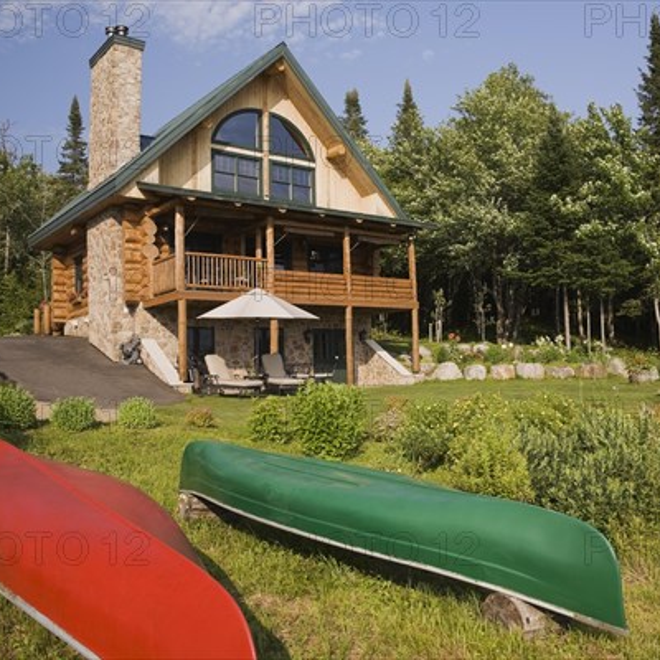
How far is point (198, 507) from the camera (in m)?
6.254
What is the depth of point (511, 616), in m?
3.900
